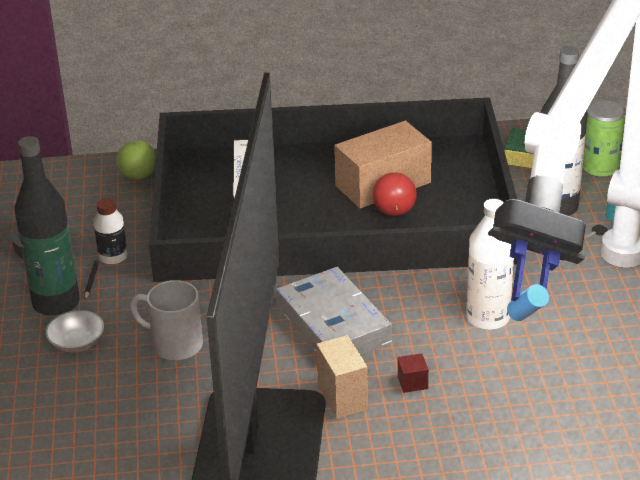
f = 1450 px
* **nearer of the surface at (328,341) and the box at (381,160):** The surface at (328,341)
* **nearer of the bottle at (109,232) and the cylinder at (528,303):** The cylinder
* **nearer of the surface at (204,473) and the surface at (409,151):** The surface at (204,473)
